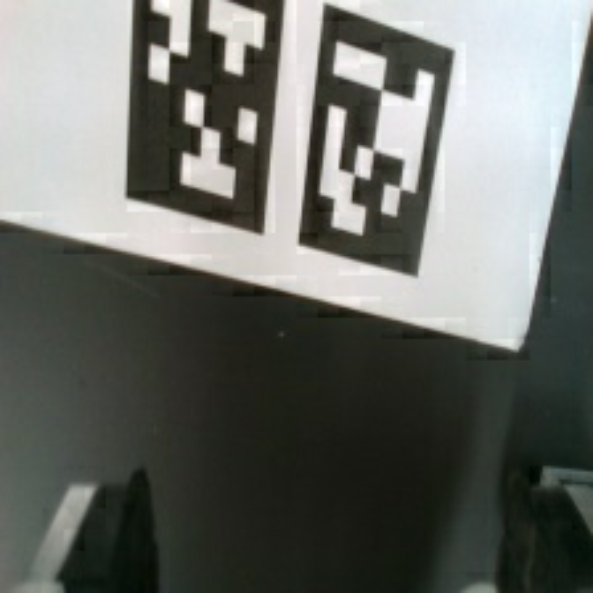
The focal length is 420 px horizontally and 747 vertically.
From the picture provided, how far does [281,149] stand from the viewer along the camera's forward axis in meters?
0.150

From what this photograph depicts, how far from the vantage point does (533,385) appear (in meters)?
0.181

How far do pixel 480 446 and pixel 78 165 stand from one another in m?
0.171

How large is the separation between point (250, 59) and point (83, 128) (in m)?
0.058

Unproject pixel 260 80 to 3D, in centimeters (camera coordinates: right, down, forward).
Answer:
(-1.4, -4.1, 14.5)

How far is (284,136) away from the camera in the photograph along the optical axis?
5.89 inches

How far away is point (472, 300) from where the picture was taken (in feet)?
0.558

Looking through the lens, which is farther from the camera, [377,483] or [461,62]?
[377,483]

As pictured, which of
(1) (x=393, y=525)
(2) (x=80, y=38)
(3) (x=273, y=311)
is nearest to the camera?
(2) (x=80, y=38)

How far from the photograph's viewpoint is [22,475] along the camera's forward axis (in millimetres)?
162

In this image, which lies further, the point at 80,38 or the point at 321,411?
the point at 321,411

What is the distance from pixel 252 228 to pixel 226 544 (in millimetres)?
78

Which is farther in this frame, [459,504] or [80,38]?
[459,504]

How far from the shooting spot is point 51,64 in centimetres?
13.7

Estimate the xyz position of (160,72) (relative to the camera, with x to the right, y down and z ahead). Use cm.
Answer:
(-4.7, -4.1, 14.1)

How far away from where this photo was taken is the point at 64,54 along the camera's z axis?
0.449ft

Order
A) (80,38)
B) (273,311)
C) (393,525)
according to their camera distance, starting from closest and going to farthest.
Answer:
(80,38), (273,311), (393,525)

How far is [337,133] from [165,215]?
0.210 ft

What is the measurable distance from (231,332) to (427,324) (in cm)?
7.9

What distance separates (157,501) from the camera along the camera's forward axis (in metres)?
0.170

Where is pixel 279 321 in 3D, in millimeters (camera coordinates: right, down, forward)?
(-8, 7, 162)

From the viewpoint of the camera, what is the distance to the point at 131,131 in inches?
5.65

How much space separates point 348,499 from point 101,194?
119mm
